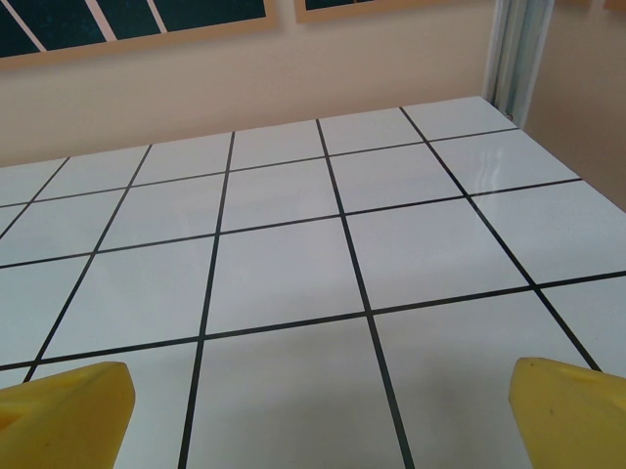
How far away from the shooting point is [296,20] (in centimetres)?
40.8

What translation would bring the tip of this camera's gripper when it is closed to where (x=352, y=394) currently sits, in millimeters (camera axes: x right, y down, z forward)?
(18, 42, 97)

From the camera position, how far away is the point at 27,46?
1.301 feet

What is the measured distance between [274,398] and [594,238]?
228mm

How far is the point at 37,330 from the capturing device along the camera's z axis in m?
0.25

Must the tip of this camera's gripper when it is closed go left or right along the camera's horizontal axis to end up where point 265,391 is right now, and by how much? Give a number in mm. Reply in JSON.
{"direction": "left", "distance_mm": 26}

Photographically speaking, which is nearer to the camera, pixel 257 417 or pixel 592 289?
pixel 257 417

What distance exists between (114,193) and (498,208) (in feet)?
1.13

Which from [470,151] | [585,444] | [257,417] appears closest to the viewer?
[585,444]

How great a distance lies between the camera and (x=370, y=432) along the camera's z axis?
0.17 metres

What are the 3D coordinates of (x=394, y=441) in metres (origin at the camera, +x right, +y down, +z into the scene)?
(0.036, 0.090, 0.171)

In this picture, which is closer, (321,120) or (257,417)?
(257,417)

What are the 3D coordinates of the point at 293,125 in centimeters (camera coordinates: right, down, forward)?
(-2.2, -13.2, 45.1)

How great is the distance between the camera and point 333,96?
461 mm

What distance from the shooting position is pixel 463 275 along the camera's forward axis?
24.2 cm

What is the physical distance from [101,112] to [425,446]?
468mm

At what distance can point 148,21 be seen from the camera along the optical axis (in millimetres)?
395

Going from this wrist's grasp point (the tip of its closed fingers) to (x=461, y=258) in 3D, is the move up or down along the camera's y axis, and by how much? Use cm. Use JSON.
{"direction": "up", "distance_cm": 2.1}

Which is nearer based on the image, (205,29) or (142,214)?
(142,214)

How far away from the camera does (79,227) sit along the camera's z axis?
1.105ft

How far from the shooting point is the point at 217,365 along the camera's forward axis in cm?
21.1

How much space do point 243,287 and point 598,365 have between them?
0.655 feet

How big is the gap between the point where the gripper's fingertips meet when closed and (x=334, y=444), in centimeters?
9.9

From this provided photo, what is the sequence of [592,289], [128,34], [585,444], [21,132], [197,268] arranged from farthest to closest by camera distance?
[21,132]
[128,34]
[197,268]
[592,289]
[585,444]

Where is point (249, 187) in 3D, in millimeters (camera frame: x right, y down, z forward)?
(-58, -47, 354)

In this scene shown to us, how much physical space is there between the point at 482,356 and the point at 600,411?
0.14 m

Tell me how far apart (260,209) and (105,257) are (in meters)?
0.13
